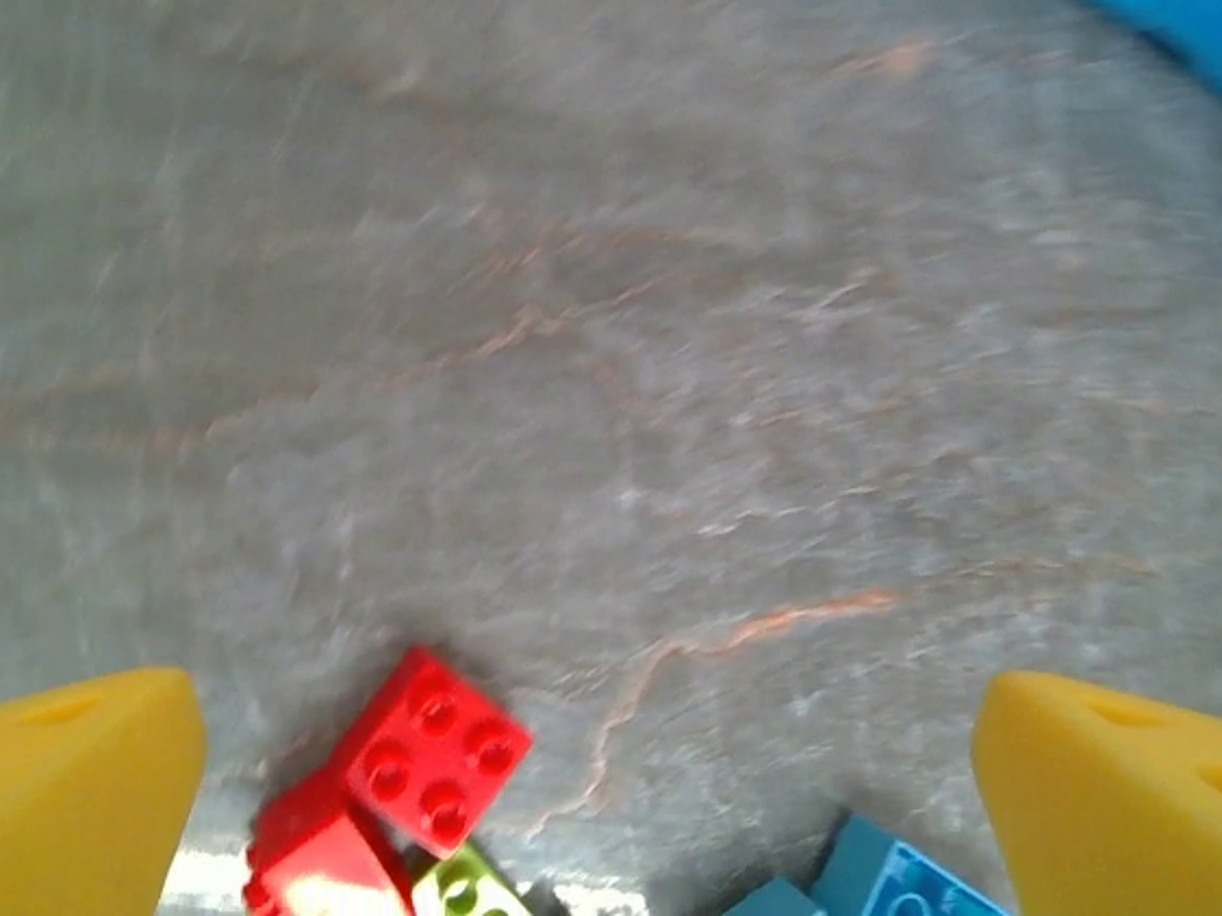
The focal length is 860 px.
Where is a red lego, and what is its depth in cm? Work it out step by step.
Location: (428, 754)
Opposite edges: (369, 707), (492, 800)
Apparent size = sqrt((492 - 369)^2 + (800 - 707)^2) = 154 px
Actual size ≈ 3.4 cm
Depth = focal length * actual size / apparent size = 860 * 3.4 / 154 = 19.0 cm
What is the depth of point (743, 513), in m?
0.237
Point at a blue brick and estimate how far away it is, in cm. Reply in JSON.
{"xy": [877, 873], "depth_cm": 21.6}
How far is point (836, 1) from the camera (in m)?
0.260
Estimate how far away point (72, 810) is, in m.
0.072
